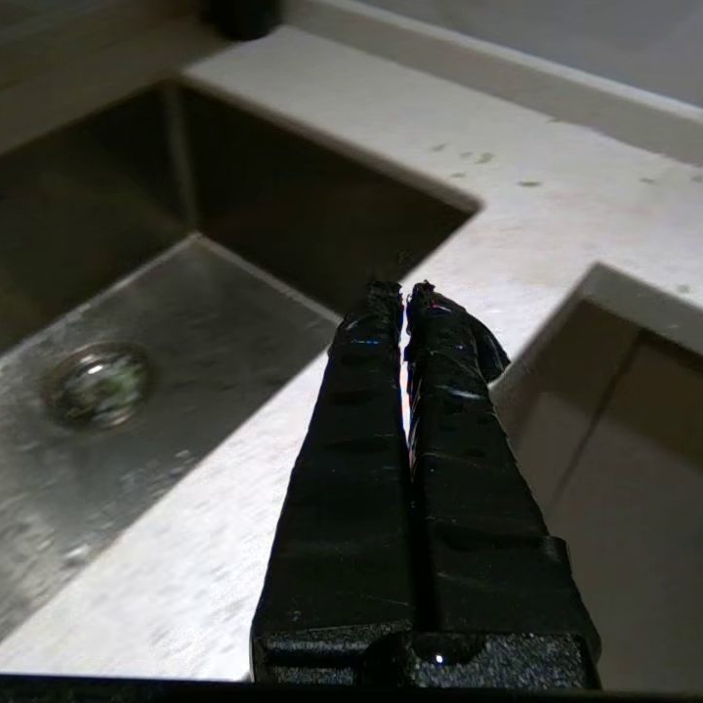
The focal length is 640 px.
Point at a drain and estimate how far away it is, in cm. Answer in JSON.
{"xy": [98, 379], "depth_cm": 67.6}
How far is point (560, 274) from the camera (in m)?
0.466
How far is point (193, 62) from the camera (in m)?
0.681
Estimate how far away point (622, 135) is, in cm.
57.9
